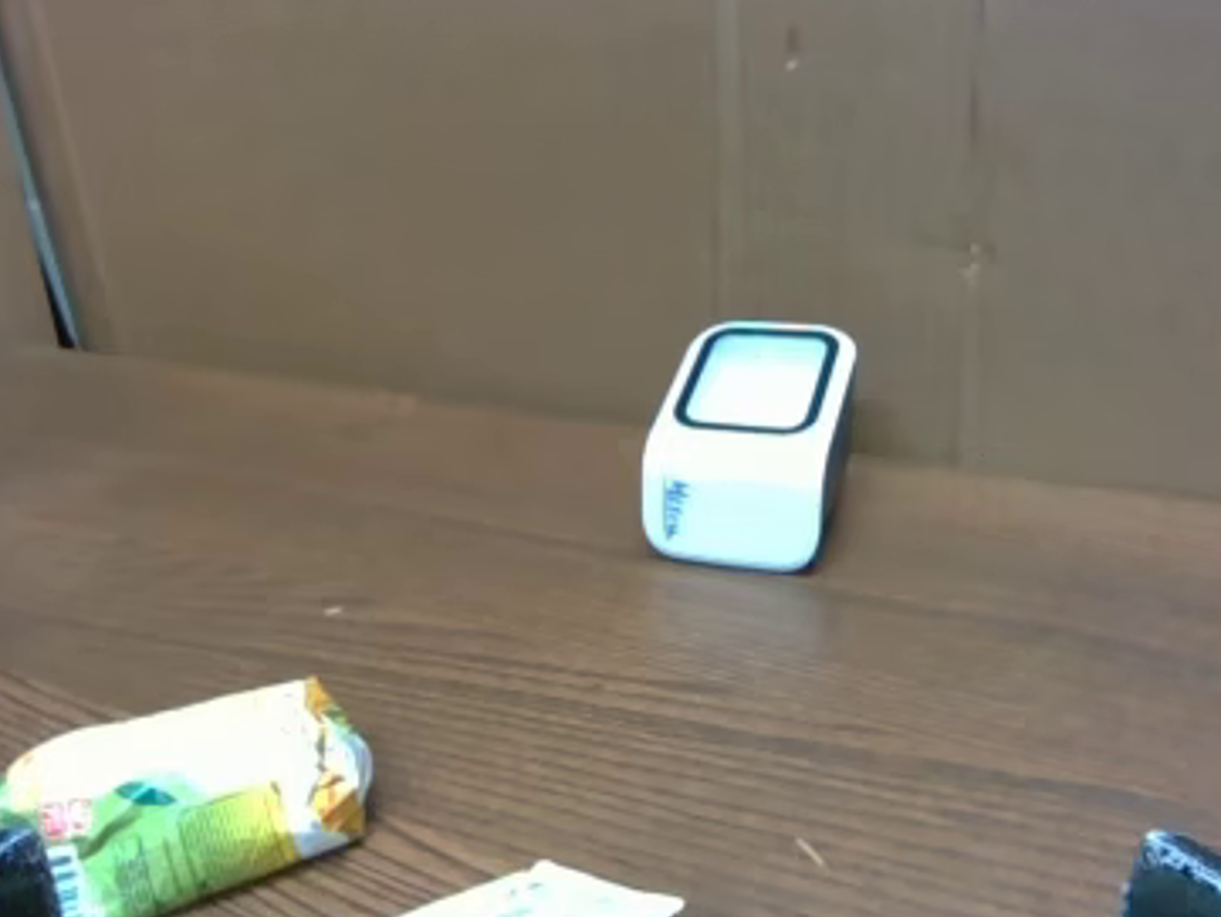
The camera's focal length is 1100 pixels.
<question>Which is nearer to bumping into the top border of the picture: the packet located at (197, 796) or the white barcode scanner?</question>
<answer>The white barcode scanner.</answer>
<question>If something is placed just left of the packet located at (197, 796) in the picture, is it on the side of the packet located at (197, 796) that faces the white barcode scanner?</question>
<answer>No.</answer>
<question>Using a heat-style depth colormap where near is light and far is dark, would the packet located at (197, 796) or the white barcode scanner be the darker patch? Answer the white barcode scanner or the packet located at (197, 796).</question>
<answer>The white barcode scanner.</answer>
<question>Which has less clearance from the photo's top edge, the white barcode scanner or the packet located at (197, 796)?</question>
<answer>The white barcode scanner.</answer>
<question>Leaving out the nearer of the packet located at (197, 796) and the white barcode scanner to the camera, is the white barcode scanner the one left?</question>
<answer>Yes.</answer>
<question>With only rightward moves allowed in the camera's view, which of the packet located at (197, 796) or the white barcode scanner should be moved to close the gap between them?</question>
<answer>The packet.</answer>
